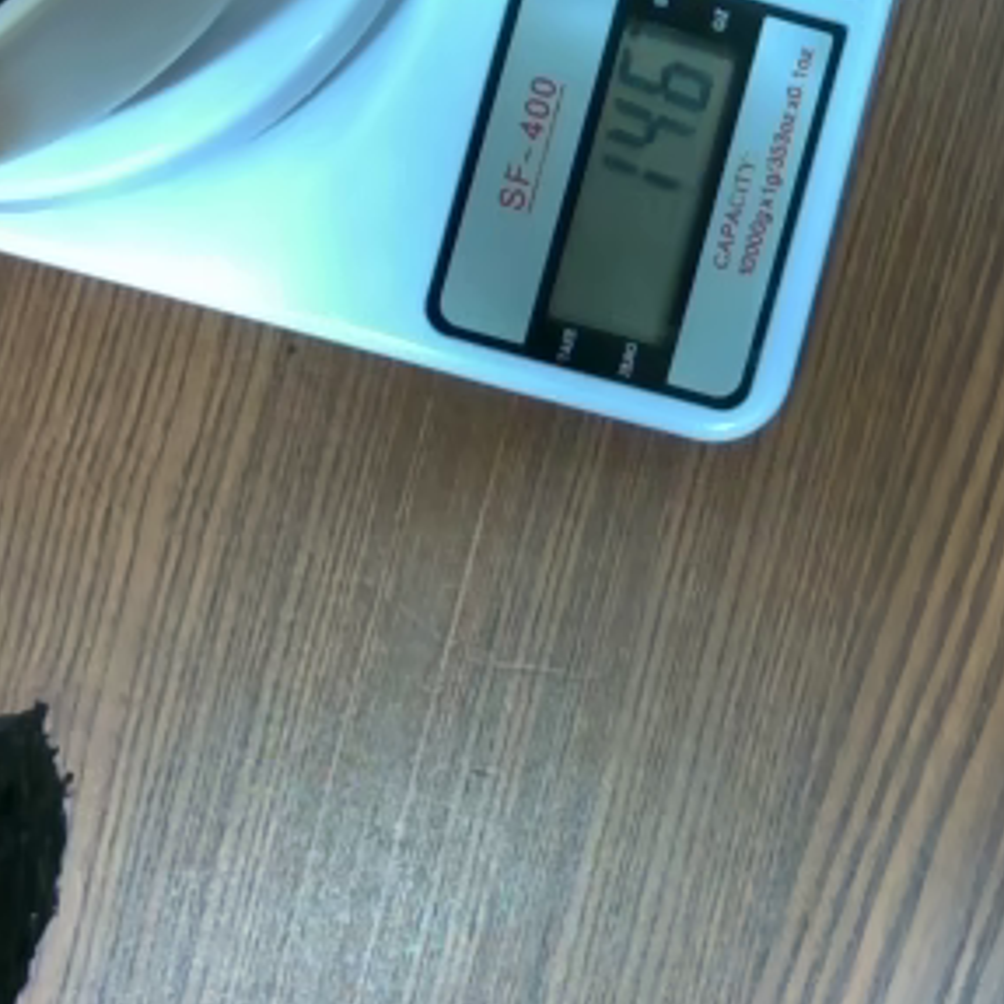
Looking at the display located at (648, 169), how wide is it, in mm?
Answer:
20 mm.
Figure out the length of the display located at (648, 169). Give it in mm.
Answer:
50 mm.
